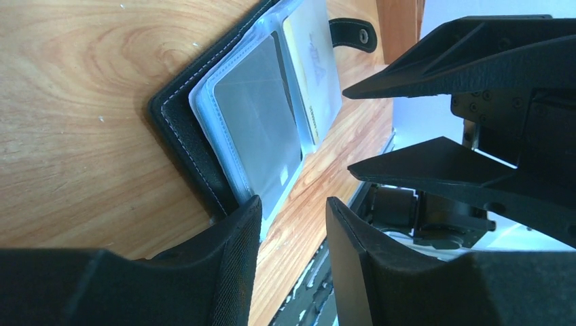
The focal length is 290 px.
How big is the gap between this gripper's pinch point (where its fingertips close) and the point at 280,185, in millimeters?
23

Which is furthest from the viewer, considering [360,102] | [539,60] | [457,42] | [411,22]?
[411,22]

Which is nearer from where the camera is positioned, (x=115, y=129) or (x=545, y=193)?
(x=115, y=129)

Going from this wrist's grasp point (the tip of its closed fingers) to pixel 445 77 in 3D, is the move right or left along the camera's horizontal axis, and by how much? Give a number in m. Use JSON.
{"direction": "right", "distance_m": 0.071}

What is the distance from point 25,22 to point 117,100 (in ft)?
0.086

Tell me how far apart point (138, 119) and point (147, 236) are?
0.040m

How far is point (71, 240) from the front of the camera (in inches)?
3.15

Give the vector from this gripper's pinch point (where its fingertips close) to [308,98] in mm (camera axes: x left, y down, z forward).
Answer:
(-10, -61, 33)

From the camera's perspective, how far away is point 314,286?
0.273m

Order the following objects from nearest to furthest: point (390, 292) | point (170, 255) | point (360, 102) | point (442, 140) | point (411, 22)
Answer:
point (390, 292) → point (170, 255) → point (442, 140) → point (360, 102) → point (411, 22)

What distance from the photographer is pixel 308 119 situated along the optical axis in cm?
18.7

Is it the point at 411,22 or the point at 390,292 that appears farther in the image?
the point at 411,22

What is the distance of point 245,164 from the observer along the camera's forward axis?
135 millimetres

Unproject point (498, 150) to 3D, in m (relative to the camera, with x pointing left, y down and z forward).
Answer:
(-0.133, -0.010, 0.187)

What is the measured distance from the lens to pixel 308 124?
18.9cm

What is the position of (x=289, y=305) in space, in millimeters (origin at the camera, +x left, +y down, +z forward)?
(3, 107, 224)

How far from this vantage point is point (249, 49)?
0.418ft

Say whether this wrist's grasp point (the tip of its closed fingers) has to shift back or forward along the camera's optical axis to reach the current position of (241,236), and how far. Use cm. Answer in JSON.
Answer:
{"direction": "back", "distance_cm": 3.9}

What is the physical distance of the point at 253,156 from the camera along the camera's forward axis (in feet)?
0.459

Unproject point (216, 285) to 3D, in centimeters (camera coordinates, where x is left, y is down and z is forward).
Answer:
(2.0, 3.1, 7.6)

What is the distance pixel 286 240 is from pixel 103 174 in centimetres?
14.1

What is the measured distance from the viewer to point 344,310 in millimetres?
100

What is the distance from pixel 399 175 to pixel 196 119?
0.120 meters

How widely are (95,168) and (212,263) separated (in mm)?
46

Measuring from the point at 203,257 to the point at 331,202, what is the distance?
7.5cm

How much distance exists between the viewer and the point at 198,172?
11.3 centimetres
